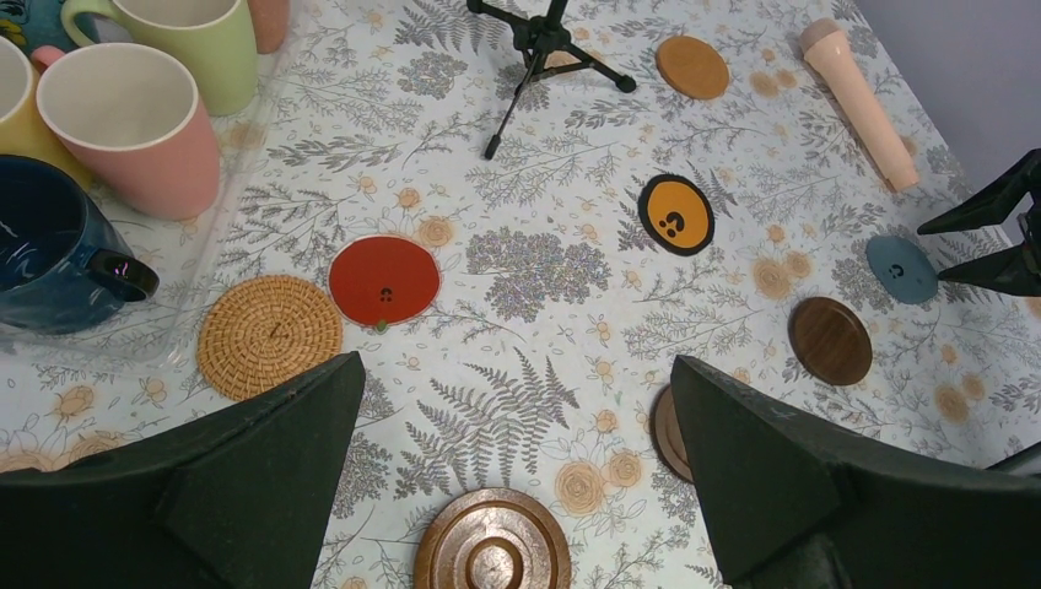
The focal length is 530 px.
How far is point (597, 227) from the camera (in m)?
0.495
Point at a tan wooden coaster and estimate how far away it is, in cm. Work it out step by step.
Location: (492, 545)
Edges: (422, 538), (564, 538)
Span in pixels = 564 - 422 = 142 px
Physical span ≈ 9.9 cm
Depth = focal length * physical span / span in pixels = 530 * 9.9 / 142 = 37.0 cm
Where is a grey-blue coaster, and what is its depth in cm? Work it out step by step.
Location: (897, 263)
Edges: (878, 236), (926, 300)
Span in pixels = sqrt((926 - 878)^2 + (300 - 236)^2) = 80 px
Physical span ≈ 8.4 cm
Depth = focal length * physical span / span in pixels = 530 * 8.4 / 80 = 55.6 cm
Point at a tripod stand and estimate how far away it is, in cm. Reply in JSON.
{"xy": [540, 33], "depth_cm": 47.8}
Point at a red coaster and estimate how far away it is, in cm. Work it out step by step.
Location: (384, 276)
Edges: (330, 292), (436, 266)
Span in pixels = sqrt((436 - 330)^2 + (292 - 266)^2) = 109 px
Physical span ≈ 8.6 cm
Depth = focal length * physical span / span in pixels = 530 * 8.6 / 109 = 41.8 cm
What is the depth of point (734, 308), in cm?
50.0
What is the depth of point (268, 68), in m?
0.470
